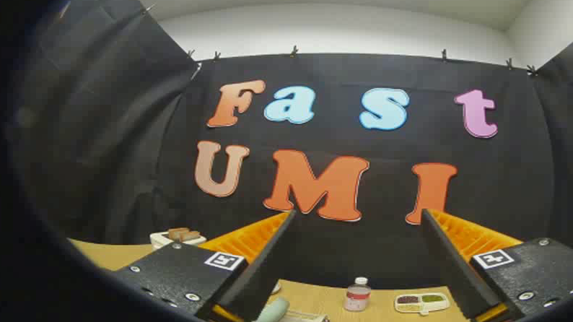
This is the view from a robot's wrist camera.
Of the surface at x=283, y=147 and the small bottle at pixel x=357, y=294, the more remote from the camera is the surface at x=283, y=147.
By my estimate, the surface at x=181, y=22 is 168.0 cm from the camera.
The surface at x=353, y=109 sits 77.4 cm from the camera.
Comparing the surface at x=460, y=45 and the surface at x=378, y=223, the smaller distance from the camera belongs to the surface at x=378, y=223.
The surface at x=371, y=237 is at a depth of 67.6 cm.
By my estimate, the surface at x=214, y=31 is 154.8 cm from the camera.
The distance separating the surface at x=181, y=22 and the small bottle at pixel x=357, y=294 is roughly 243.4 cm.
